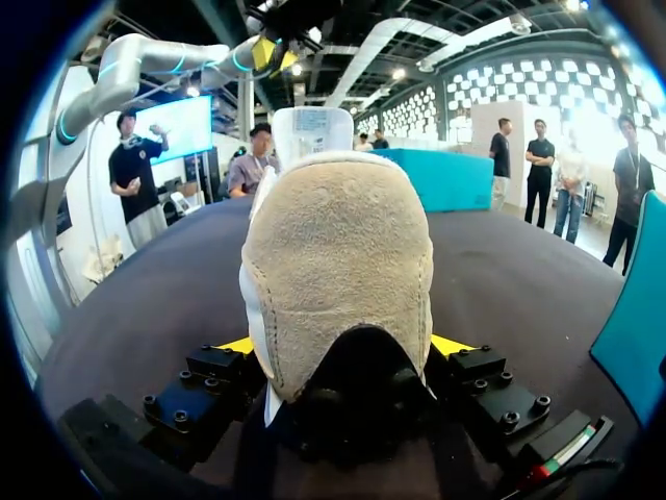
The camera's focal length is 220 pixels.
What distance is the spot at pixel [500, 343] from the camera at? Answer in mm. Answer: 126mm
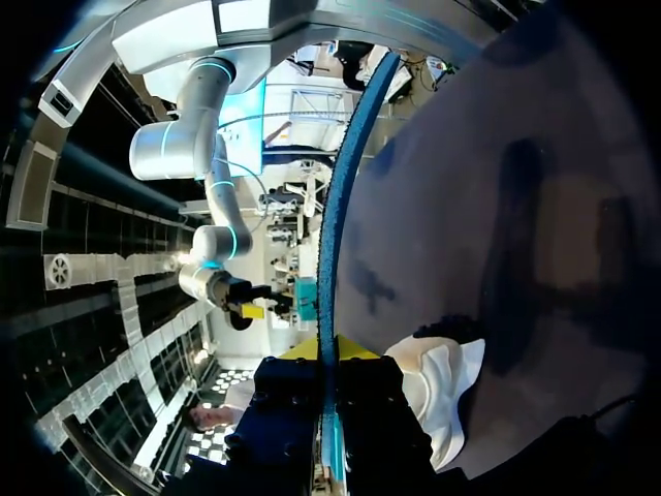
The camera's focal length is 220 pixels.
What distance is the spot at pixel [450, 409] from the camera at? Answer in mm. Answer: 203mm
